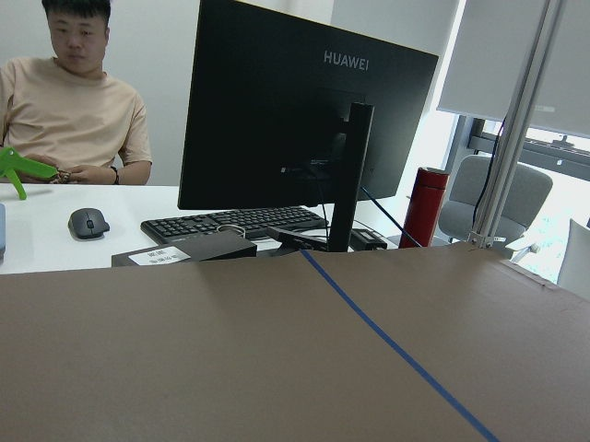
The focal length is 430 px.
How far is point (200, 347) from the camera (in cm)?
41.6
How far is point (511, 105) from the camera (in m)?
0.752
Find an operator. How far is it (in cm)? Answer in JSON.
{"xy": [75, 102], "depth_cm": 140.3}
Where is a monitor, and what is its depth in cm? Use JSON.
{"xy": [304, 119], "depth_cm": 72.7}
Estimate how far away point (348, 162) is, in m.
0.732
